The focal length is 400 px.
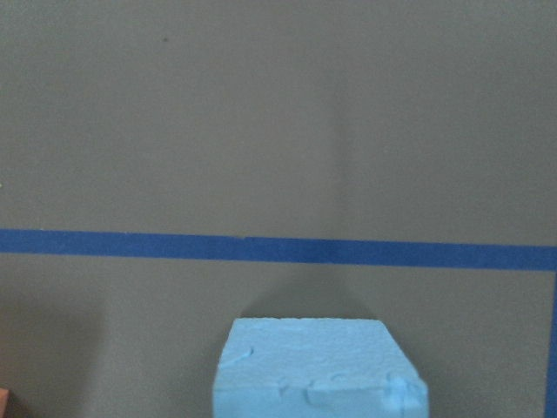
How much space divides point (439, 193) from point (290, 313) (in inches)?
3.03

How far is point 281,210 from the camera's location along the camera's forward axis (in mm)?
163

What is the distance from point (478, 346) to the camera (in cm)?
16.5

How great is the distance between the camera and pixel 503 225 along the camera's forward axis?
0.161 m

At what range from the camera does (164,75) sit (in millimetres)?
159

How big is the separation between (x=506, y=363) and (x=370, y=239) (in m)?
0.076

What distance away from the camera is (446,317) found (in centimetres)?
16.5

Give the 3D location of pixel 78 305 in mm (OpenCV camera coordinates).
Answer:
(-83, 39, 168)

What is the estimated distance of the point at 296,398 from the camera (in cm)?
10.4

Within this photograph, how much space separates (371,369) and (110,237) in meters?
0.113

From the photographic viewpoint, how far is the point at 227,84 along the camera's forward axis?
0.522ft

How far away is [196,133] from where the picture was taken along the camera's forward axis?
0.161m

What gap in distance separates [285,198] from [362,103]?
0.048 meters

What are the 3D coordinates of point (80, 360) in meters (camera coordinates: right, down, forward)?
(-0.083, 0.063, 0.170)

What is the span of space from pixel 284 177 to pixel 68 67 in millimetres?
96

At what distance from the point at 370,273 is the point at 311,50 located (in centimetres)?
9.1

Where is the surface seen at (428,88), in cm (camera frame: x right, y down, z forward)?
(5.8, -4.8, 15.7)

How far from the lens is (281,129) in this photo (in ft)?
0.525
